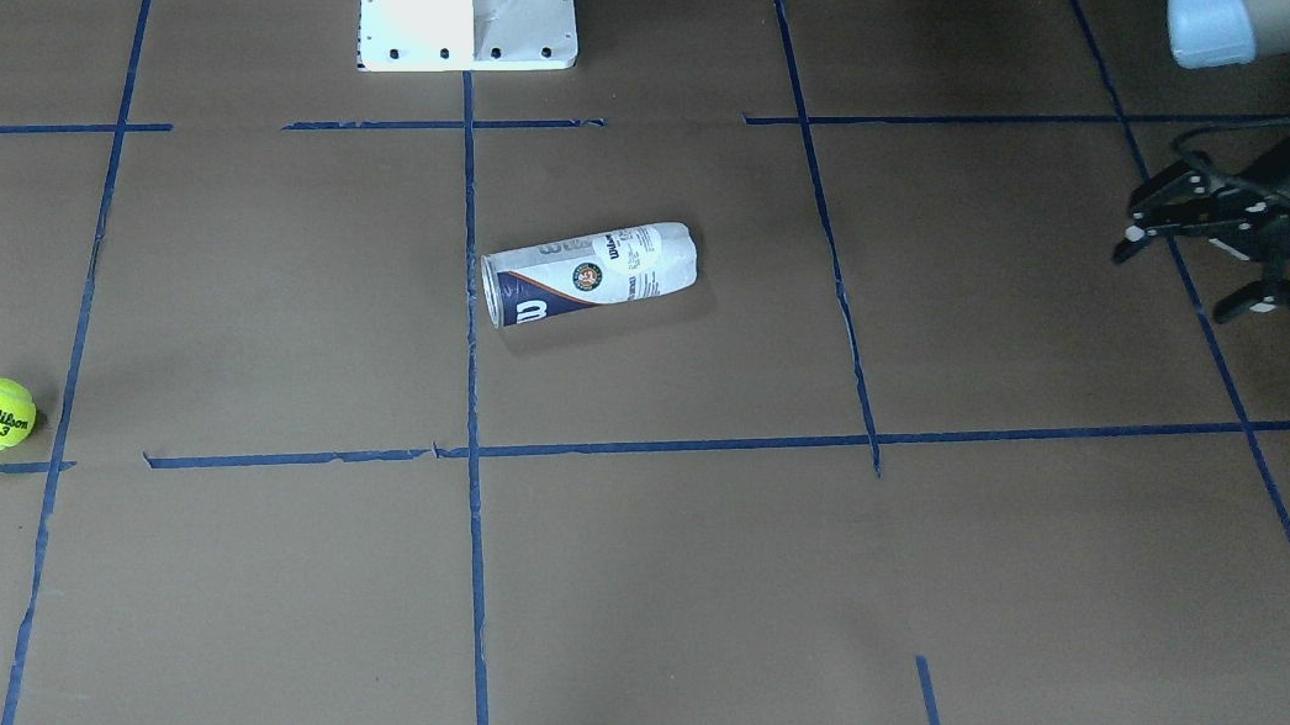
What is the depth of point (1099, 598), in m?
0.81
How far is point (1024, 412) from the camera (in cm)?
87.9
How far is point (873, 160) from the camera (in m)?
1.01
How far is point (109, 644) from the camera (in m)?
0.75
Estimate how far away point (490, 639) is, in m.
0.76
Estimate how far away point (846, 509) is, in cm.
82.5
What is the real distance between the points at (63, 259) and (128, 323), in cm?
10.9
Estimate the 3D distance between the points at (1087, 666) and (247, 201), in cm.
95.2
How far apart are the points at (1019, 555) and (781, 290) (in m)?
0.34
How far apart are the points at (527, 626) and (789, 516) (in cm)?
27.3
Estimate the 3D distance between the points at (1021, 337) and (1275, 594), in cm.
32.4
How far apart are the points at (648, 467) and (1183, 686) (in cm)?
51.9
